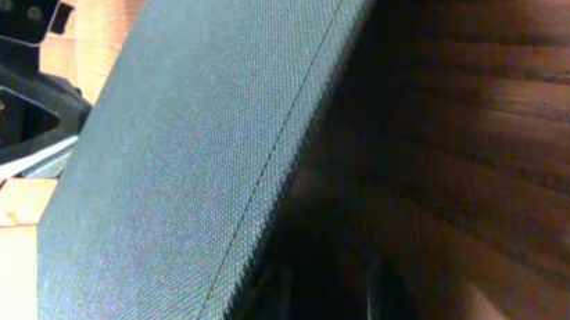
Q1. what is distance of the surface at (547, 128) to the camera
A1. 7.7 cm.

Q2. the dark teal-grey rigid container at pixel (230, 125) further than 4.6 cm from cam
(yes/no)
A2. Yes.

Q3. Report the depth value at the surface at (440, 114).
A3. 9.7 cm.

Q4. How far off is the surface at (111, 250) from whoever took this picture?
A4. 12.9 cm.

